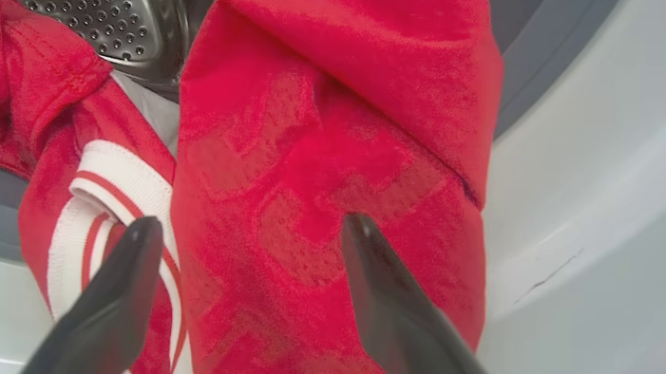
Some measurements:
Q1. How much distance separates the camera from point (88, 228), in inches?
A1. 6.4

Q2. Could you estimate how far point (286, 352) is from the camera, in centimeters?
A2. 15.5

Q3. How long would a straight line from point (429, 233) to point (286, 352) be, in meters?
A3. 0.061

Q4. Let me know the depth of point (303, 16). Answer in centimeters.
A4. 14.1

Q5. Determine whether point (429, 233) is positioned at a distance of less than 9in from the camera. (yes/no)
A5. yes

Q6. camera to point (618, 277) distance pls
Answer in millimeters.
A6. 226

